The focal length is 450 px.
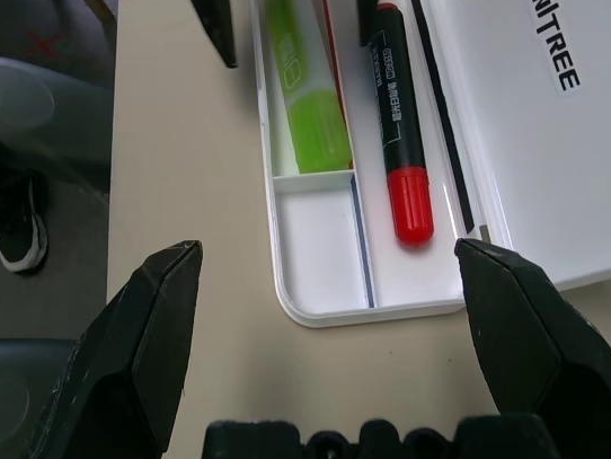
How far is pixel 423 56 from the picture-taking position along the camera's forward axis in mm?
223

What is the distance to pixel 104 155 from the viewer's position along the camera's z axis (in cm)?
40.9

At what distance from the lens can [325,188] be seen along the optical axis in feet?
0.661

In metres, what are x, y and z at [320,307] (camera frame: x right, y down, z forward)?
(0.006, 0.032, 0.184)

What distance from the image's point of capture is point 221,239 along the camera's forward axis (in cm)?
19.6

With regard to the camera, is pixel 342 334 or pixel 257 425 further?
pixel 342 334

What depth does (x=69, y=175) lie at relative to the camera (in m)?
0.414

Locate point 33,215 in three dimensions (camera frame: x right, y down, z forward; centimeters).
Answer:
(-59.0, -2.9, 94.0)

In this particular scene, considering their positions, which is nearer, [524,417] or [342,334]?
[524,417]

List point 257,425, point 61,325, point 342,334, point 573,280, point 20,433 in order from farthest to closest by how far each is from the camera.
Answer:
1. point 61,325
2. point 20,433
3. point 342,334
4. point 573,280
5. point 257,425

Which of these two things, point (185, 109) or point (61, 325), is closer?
point (185, 109)

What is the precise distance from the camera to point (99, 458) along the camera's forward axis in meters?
0.070

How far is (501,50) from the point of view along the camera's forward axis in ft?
0.631

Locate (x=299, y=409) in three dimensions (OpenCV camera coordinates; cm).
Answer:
(-0.3, 7.1, 17.4)

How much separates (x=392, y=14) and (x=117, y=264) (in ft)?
0.579

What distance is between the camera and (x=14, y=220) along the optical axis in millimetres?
929

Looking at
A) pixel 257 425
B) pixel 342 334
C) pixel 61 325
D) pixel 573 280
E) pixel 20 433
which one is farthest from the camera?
pixel 61 325

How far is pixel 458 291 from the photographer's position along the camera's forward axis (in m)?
0.187

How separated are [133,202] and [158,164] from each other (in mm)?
22

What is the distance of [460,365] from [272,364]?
0.077 m

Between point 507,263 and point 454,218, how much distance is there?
0.099 meters

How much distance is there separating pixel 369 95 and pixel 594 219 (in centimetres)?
11.3

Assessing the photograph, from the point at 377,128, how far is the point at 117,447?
173 millimetres
